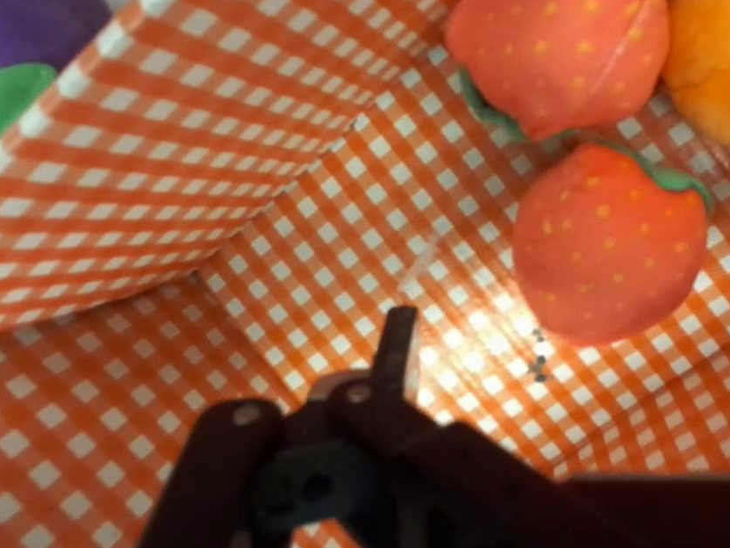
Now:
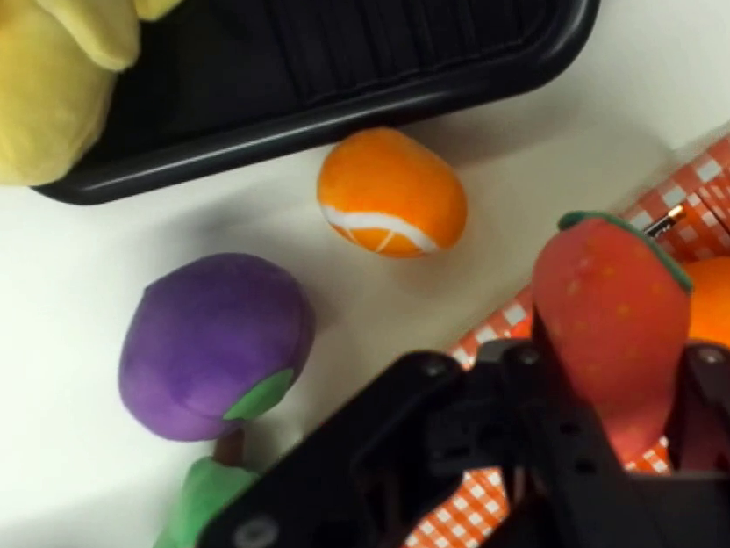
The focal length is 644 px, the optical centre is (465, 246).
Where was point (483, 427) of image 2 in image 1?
on the gripper
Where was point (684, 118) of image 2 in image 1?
out of view
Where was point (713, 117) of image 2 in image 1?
out of view
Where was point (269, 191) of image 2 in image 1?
out of view
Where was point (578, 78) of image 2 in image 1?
out of view
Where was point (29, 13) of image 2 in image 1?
out of view
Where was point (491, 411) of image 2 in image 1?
on the gripper
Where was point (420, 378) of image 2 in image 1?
on the gripper
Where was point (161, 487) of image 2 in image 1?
out of view
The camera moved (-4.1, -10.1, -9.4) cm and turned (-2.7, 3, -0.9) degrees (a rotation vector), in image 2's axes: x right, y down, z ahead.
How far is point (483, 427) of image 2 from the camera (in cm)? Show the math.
Match in image 1: it moves with the camera, so can't triangulate
Depth by eye ≈ 12.0 cm
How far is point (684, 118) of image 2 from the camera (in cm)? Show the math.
Match in image 1: out of view, so can't triangulate
Depth by eye ≈ 25.8 cm
